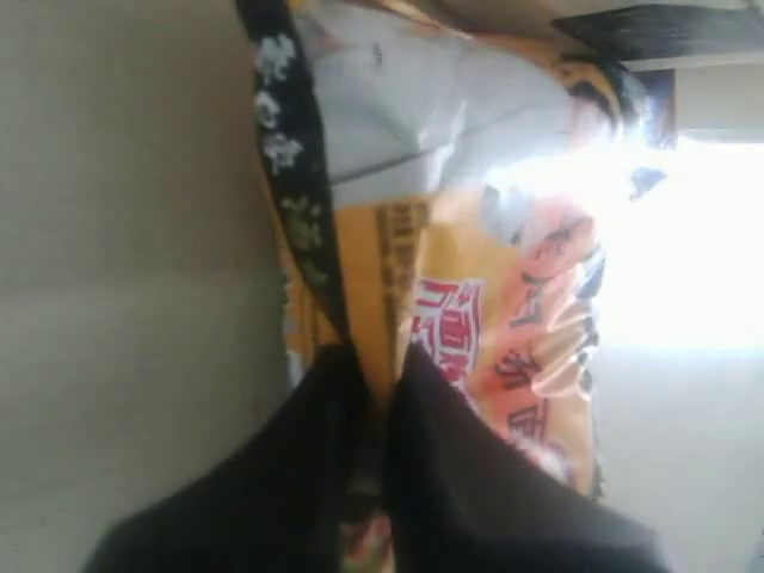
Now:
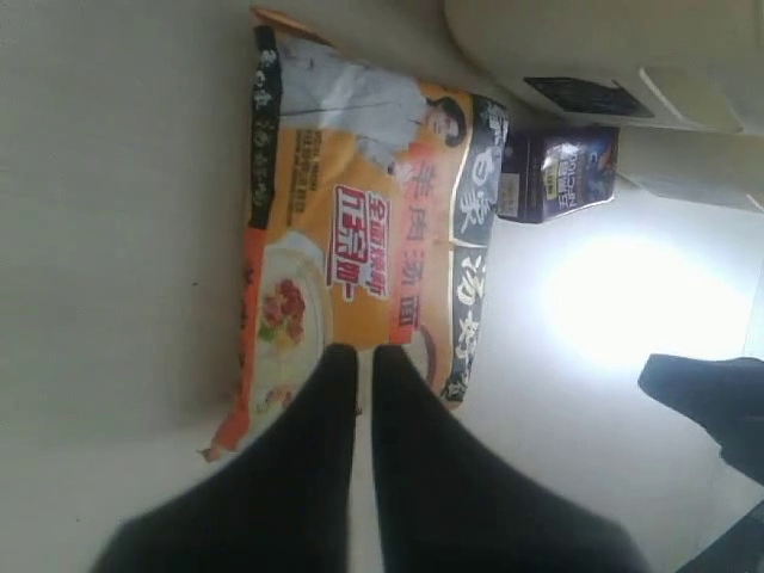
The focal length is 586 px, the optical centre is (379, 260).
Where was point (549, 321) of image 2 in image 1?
[609, 354]
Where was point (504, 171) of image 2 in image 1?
hidden
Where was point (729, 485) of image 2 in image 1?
out of view
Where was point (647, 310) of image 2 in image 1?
[704, 285]
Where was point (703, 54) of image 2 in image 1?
out of view
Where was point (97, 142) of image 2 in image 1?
out of view
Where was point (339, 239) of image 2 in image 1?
hidden
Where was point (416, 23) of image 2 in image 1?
out of view
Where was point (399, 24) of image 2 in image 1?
out of view
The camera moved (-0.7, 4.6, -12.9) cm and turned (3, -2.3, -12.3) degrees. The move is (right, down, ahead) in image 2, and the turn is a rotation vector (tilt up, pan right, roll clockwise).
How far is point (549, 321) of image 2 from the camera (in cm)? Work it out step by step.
In image 1: (609, 354)
Lens distortion: small
With the camera's turn undone = (609, 354) rotated by (-3, 2.3, 12.3) degrees = (610, 438)
Shift in y = 438 - 321 = 117 px
Pixels from centre = 438 - 260 = 178 px
Depth = (focal length * move down - pixels from centre * move ahead) / shift = (586 * 4.6 - 178 * (-12.9)) / 117 = (2695.6 - (-2296.2)) / 117 = 4991.8 / 117 = 42.7 cm
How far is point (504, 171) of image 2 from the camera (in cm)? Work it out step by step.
In image 1: hidden, so can't triangulate
Estimated depth ~ 35.0 cm
